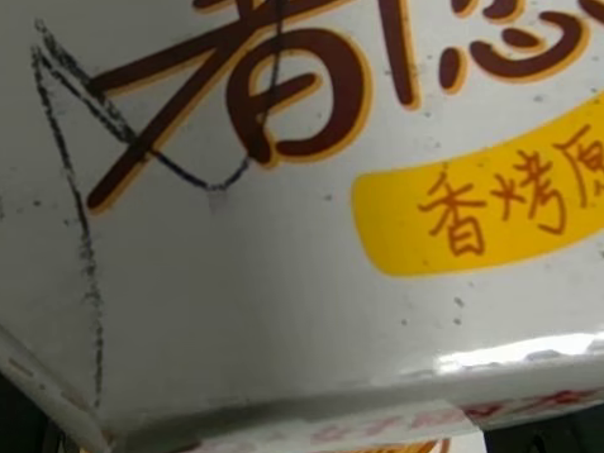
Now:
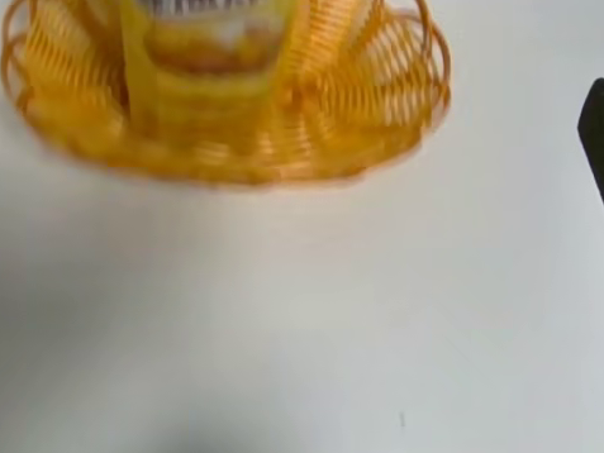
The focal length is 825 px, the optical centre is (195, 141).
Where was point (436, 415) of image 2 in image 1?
out of view
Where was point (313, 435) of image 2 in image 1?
out of view
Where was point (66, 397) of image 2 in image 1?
out of view
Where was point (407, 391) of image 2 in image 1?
out of view
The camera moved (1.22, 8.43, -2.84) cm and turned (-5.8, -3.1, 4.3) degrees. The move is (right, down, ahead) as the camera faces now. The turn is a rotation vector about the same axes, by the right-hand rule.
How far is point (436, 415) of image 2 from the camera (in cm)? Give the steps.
Same point in image 1: out of view, so can't triangulate
Depth by eye ≈ 34.1 cm
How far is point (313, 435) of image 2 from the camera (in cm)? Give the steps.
Same point in image 1: out of view, so can't triangulate
Depth by eye ≈ 33.3 cm
